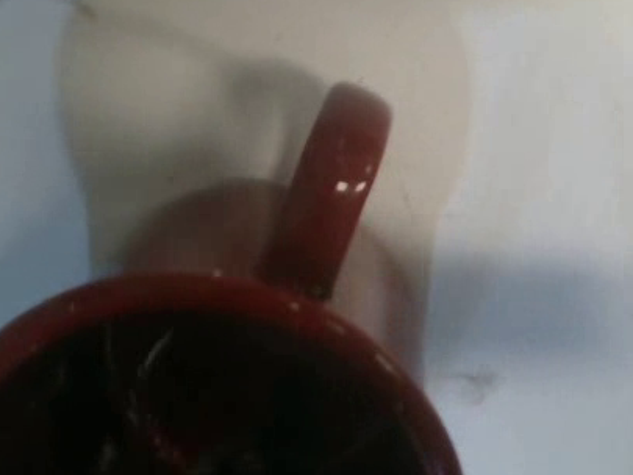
Distance between the surface at [613, 119] and the surface at [236, 172] please
I need it in cm. Leave out the unit. 9.6
Work out how far the surface at [561, 30] is from the camera's viewpoint. I need it in cm. Leave out the unit. 23.0
Give the depth of the surface at [615, 360] relative to the camera. I need it in cm. Leave out the unit. 25.4
